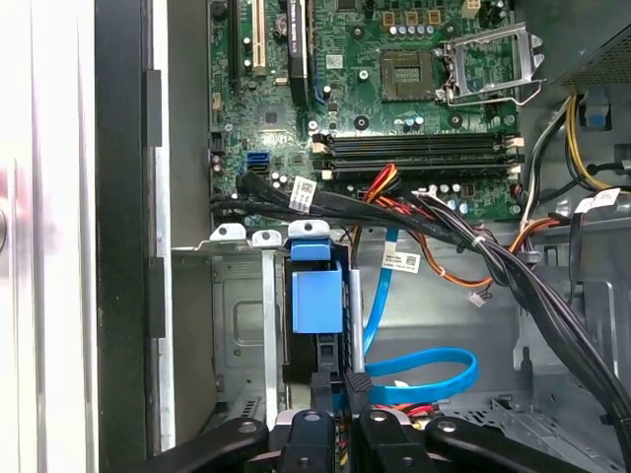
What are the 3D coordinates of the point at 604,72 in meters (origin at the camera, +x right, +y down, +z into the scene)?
(0.198, -0.115, 0.263)

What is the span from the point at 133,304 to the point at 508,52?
1.078 ft

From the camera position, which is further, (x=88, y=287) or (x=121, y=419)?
(x=88, y=287)

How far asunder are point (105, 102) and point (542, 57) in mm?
291

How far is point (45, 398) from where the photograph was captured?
321 millimetres

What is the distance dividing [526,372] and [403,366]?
19.8 cm

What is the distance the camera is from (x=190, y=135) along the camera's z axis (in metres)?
0.250

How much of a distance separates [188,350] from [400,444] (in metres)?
0.174

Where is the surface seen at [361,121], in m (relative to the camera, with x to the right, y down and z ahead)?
(0.038, -0.094, 0.309)

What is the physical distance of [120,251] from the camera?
0.488ft

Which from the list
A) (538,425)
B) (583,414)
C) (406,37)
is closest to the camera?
(583,414)

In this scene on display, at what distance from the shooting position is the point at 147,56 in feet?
0.514

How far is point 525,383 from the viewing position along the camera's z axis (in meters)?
0.315

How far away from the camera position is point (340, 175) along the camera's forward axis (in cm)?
29.5

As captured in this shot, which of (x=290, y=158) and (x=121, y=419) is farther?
(x=290, y=158)

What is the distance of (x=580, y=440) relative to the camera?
9.91 inches

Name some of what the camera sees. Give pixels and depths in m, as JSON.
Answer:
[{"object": "disk", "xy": [315, 296], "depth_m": 0.165}, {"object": "green motherboard", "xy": [394, 88], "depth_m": 0.310}]

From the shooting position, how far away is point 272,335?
0.167 metres
